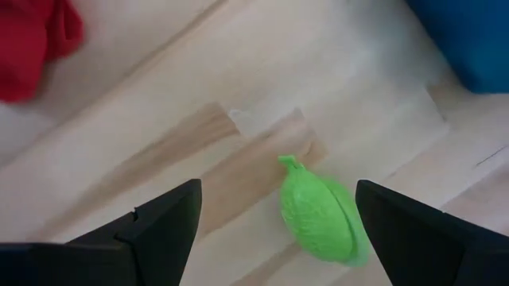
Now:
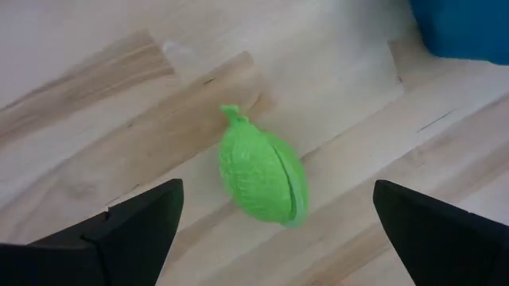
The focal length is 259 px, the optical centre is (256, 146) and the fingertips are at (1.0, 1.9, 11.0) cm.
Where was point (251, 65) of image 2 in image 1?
[302, 119]
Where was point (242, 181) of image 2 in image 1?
[303, 221]
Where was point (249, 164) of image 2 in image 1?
[309, 205]
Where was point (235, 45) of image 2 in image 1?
[287, 104]
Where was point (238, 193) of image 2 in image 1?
[301, 233]
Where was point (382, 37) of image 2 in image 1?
[418, 82]
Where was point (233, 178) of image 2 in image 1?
[295, 219]
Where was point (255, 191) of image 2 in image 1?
[317, 230]
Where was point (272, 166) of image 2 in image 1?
[330, 206]
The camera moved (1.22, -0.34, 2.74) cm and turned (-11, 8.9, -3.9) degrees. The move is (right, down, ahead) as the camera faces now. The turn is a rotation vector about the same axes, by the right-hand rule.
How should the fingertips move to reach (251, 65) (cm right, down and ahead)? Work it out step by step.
In image 1: (302, 119)
Lens distortion: small
With the camera's turn undone = (302, 119) rotated by (11, -8.9, 3.9) degrees = (266, 70)
Parallax in x = 266 - 251 = 15 px
Pixels from centre = 266 - 256 = 10 px
Depth = (focal length * move right - pixels from centre * move ahead) / parallax = (259 * 1.22 - 10 * 2.74) / 15 = (315.98 - 27.4) / 15 = 288.58 / 15 = 19.2 cm
Right of the camera = (x - centre x) * depth / focal length = (251 - 256) * 19.2 / 259 = -0.4 cm
Down from the camera = (y - centre y) * depth / focal length = (65 - 146) * 19.2 / 259 = -6.0 cm
From the fingertips = (right, down, depth) - fingertips = (-0.4, -6.0, 19.2) - (1.0, 1.9, 11.0) = (-1.4, -7.9, 8.2) cm
Would the fingertips close on that exact spot? no
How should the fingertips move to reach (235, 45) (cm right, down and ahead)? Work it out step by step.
In image 1: (287, 104)
Lens distortion: small
With the camera's turn undone = (287, 104) rotated by (11, -8.9, 3.9) degrees = (252, 52)
Parallax in x = 252 - 235 = 17 px
Pixels from centre = 252 - 256 = -4 px
Depth = (focal length * move right - pixels from centre * move ahead) / parallax = (259 * 1.22 - (-4) * 2.74) / 17 = (315.98 - (-10.96)) / 17 = 326.94 / 17 = 19.2 cm
Right of the camera = (x - centre x) * depth / focal length = (235 - 256) * 19.2 / 259 = -1.6 cm
Down from the camera = (y - centre y) * depth / focal length = (45 - 146) * 19.2 / 259 = -7.5 cm
From the fingertips = (right, down, depth) - fingertips = (-1.6, -7.5, 19.2) - (1.0, 1.9, 11.0) = (-2.6, -9.4, 8.2) cm
Would the fingertips close on that exact spot? no
